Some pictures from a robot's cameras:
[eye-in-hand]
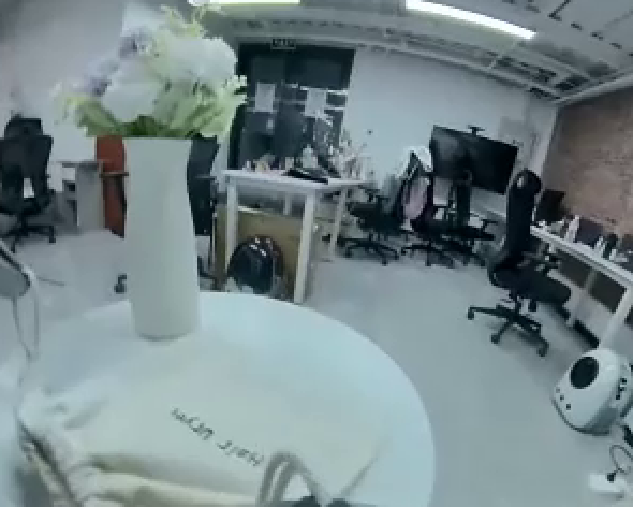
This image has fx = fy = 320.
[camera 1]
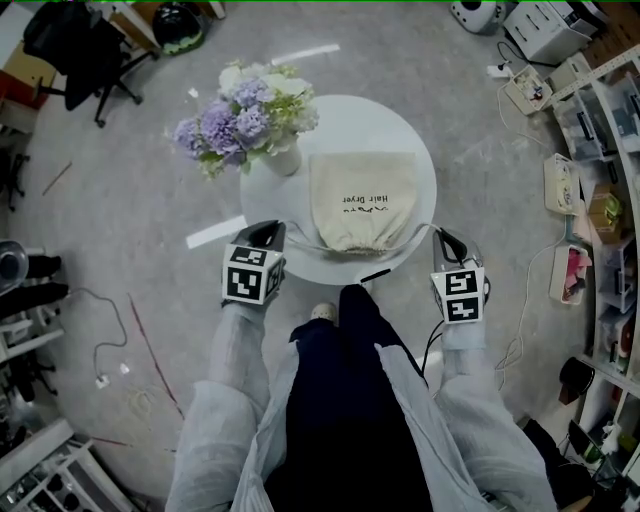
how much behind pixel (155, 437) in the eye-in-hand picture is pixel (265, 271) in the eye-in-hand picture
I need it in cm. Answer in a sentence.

The difference in camera distance, pixel (265, 271) in the eye-in-hand picture minus pixel (155, 437) in the eye-in-hand picture, is 166.2 cm.

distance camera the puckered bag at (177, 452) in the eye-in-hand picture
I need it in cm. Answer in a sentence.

The z-distance from the camera to the puckered bag at (177, 452) in the eye-in-hand picture is 21.6 cm.

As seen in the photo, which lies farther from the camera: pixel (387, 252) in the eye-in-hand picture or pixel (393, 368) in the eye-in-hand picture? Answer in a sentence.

Of the pair pixel (387, 252) in the eye-in-hand picture and pixel (393, 368) in the eye-in-hand picture, the one farther out is pixel (387, 252) in the eye-in-hand picture.

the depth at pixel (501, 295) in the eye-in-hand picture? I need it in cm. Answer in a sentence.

The estimated depth of pixel (501, 295) in the eye-in-hand picture from the camera is 306.0 cm.

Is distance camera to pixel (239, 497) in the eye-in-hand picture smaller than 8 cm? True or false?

False.

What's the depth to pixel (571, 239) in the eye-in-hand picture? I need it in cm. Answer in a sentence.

The scene depth at pixel (571, 239) in the eye-in-hand picture is 237.9 cm.

